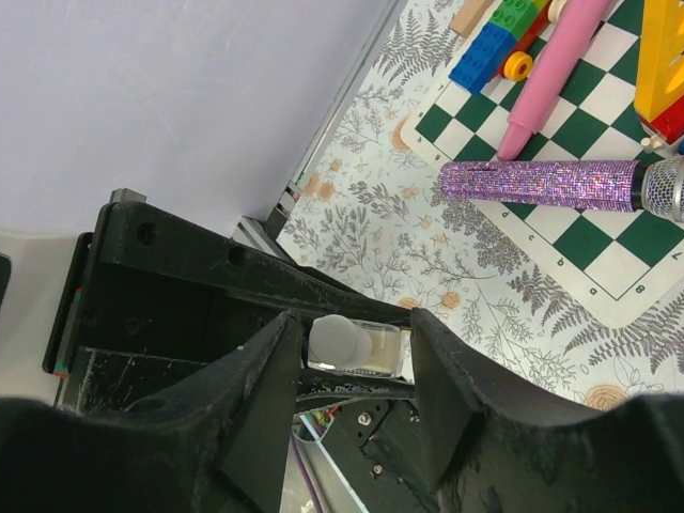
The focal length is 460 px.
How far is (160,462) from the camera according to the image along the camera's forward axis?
49mm

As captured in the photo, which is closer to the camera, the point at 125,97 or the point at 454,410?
the point at 454,410

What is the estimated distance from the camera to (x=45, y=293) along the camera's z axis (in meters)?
0.154

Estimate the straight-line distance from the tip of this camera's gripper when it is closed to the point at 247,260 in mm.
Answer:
49

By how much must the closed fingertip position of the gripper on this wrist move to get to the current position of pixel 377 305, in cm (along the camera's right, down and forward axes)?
(1.0, -0.1, 3.3)

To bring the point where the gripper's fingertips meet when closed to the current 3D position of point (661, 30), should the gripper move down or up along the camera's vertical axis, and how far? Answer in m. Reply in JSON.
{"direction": "up", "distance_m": 0.153}

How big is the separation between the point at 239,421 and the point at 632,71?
0.463 meters

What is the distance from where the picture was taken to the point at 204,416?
0.066m

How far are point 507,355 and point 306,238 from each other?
12.71 inches

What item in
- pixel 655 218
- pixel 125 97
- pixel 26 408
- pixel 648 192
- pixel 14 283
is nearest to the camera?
pixel 26 408

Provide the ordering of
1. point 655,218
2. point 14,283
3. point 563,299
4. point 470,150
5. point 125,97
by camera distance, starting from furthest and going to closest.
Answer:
point 125,97 > point 470,150 > point 563,299 > point 655,218 > point 14,283

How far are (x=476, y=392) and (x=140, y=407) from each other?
55mm

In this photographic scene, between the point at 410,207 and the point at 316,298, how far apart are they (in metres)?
0.379

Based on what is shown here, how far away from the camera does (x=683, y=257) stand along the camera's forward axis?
348 millimetres

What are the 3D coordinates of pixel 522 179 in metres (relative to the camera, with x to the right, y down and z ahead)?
(0.161, -0.069, 0.408)

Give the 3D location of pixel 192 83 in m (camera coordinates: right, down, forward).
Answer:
(-0.192, -0.223, 0.602)

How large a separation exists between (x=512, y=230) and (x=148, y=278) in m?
0.366

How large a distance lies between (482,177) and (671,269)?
0.570 feet

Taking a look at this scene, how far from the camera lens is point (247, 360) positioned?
3.83 inches

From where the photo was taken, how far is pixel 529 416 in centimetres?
6.3

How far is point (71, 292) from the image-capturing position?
159 millimetres

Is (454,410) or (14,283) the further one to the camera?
(14,283)

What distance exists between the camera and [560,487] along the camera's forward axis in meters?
0.045

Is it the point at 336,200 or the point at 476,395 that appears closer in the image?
the point at 476,395

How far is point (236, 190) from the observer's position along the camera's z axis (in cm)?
72.8

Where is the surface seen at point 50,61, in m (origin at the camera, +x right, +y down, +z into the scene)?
(-0.314, -0.211, 0.507)

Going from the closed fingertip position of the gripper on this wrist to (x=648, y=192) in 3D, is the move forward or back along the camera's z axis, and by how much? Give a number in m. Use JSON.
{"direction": "forward", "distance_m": 0.186}
